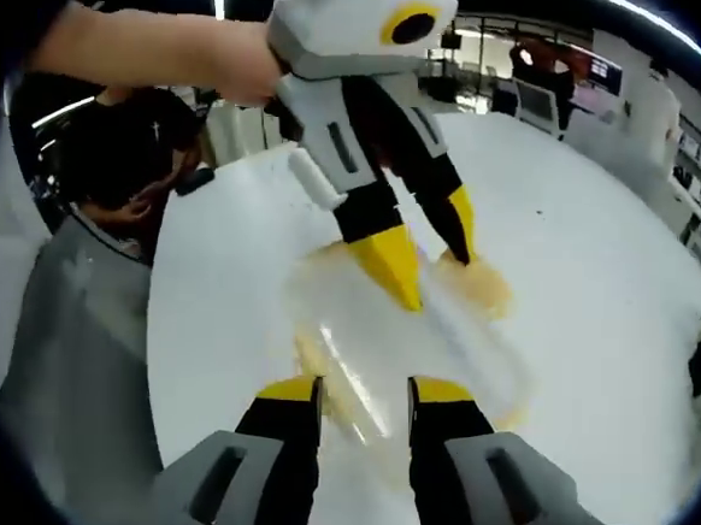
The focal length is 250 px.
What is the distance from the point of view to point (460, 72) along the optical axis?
3.721 meters

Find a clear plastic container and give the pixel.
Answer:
(411, 334)

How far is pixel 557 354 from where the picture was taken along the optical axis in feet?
0.591

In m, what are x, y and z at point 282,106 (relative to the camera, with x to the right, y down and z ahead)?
(-0.033, -0.074, 0.102)

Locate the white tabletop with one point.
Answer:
(591, 249)

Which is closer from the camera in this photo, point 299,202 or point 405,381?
point 405,381

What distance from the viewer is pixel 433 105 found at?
144.52 inches

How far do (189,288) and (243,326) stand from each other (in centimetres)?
11.0

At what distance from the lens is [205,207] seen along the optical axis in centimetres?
40.9

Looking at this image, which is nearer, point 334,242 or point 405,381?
point 405,381

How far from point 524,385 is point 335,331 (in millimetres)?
186

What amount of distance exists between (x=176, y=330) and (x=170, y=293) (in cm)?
6.6

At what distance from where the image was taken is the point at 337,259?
290 mm

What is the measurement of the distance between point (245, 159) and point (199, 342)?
1.552 ft

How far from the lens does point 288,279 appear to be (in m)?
0.277

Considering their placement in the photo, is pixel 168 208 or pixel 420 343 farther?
pixel 168 208

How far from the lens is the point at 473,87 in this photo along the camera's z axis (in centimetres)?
378.3

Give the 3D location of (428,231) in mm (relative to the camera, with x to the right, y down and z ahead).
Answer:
(98, -39, 312)

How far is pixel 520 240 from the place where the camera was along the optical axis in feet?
0.949
